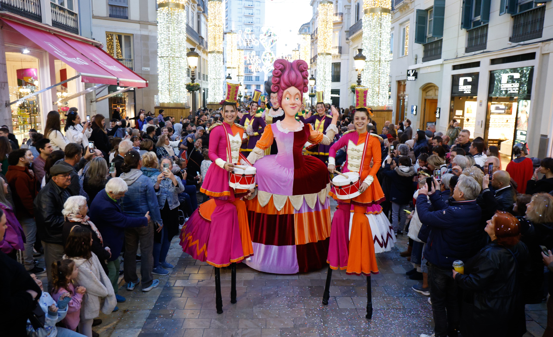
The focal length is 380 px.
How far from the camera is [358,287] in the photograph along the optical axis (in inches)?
196

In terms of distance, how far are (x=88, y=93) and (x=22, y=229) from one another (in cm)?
1053

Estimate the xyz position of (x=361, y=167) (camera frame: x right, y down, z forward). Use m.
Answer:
(1.06, -0.01, 4.69)

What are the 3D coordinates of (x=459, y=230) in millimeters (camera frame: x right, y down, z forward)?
(1737, 585, 3572)

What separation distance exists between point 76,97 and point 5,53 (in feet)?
10.7

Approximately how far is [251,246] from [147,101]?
20.0 meters

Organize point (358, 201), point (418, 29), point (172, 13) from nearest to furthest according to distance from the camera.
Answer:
point (358, 201)
point (172, 13)
point (418, 29)

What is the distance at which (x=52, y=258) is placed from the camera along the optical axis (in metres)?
3.98

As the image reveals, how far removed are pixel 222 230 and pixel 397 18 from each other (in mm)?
19233

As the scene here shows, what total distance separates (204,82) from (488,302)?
37971mm

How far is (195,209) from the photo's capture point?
732cm

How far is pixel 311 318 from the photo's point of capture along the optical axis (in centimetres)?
420

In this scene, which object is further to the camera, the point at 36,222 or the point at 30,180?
the point at 30,180

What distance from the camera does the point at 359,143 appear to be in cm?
475

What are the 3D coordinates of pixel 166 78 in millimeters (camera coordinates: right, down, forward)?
(-4302, -3541, 14750)

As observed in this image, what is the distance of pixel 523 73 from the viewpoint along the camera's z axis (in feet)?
34.3

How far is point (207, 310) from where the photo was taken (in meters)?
4.34

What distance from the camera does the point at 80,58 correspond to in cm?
1041

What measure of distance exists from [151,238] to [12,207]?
155cm

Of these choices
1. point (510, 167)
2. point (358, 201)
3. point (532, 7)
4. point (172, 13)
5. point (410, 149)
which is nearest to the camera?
point (358, 201)

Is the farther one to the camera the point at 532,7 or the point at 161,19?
the point at 161,19

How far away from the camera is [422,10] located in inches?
648
